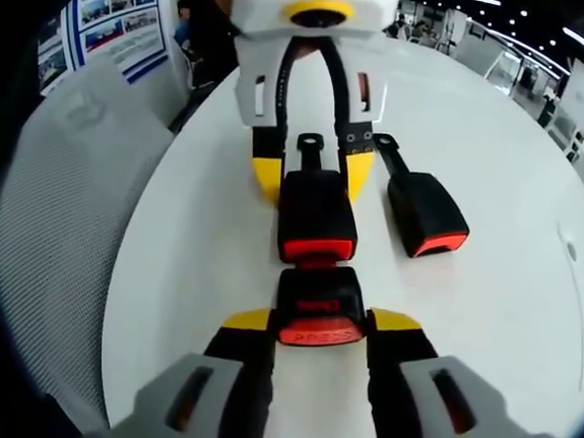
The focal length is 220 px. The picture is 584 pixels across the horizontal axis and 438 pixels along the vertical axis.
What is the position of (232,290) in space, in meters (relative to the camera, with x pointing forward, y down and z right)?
(0.142, 0.050, -0.043)

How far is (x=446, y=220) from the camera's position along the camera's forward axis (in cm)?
12.6

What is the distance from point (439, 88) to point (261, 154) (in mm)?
505

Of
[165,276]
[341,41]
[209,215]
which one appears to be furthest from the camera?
[209,215]

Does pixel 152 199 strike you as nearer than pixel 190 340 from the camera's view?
No

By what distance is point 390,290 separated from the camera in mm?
132

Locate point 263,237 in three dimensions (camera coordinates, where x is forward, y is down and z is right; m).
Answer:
(0.164, 0.014, -0.022)

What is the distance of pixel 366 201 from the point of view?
0.579 feet

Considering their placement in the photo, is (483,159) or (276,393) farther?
(483,159)

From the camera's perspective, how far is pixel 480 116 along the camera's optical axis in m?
0.29

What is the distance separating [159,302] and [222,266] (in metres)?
0.06

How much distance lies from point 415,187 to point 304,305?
0.12 m

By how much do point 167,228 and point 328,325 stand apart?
0.531 feet

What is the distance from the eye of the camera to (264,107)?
122 mm

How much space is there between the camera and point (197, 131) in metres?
0.27

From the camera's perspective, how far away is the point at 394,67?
43.0 cm

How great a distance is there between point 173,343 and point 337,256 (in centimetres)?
13.6

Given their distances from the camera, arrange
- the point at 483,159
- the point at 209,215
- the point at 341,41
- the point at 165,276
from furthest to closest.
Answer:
the point at 483,159 > the point at 209,215 > the point at 165,276 > the point at 341,41

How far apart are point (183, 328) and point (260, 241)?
0.298ft

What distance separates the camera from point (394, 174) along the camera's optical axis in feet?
0.56

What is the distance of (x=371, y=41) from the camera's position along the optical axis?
90 mm

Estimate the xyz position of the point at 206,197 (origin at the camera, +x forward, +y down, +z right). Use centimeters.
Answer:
(19.3, -2.0, -8.1)

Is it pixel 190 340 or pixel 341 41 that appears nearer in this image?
pixel 341 41
